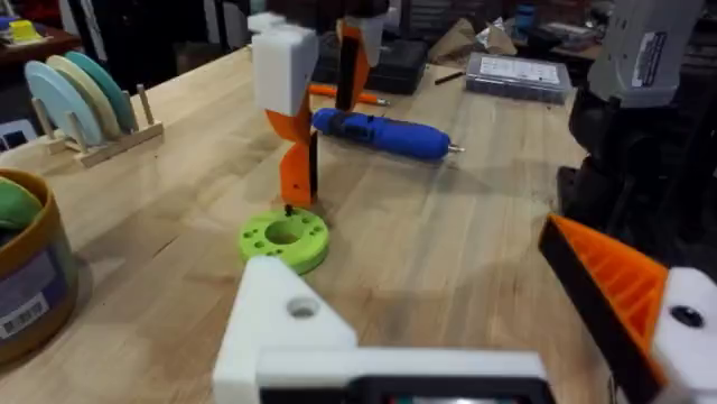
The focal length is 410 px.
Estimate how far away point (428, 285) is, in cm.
38.2
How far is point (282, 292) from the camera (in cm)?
13.8
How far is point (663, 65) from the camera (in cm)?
35.0
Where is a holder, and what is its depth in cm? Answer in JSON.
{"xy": [91, 156], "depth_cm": 51.6}
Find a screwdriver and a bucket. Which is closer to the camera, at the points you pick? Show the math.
Screwdriver: at (417, 140), depth ≈ 55.0 cm
Bucket: at (38, 269), depth ≈ 28.4 cm
Compare the depths: 28.4 < 55.0
Closer: bucket
